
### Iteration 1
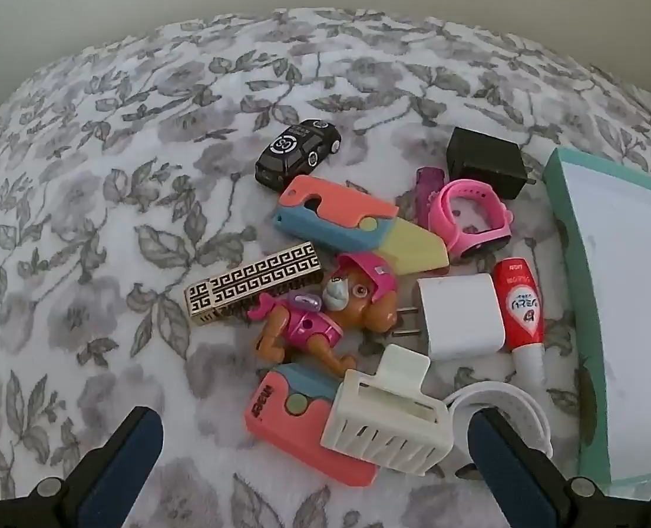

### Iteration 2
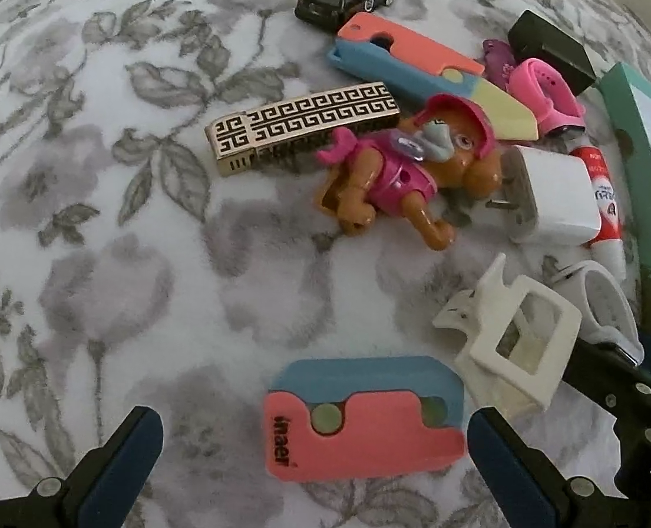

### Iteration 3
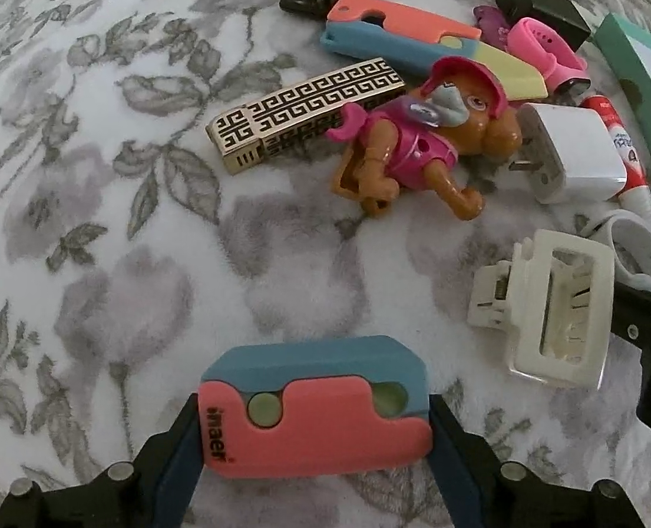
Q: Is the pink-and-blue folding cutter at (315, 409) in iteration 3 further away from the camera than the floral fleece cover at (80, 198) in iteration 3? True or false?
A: false
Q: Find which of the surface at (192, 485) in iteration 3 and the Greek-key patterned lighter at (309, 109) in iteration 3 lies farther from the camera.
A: The farther one is the Greek-key patterned lighter at (309, 109) in iteration 3.
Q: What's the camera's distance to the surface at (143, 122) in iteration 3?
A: 14.8 centimeters or so.
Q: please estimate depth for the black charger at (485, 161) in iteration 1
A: Roughly 22.1 centimeters from the viewpoint.
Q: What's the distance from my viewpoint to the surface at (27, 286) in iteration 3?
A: Around 12.7 centimeters.
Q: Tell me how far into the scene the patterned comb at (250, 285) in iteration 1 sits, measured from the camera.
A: Roughly 19.9 centimeters from the viewpoint.
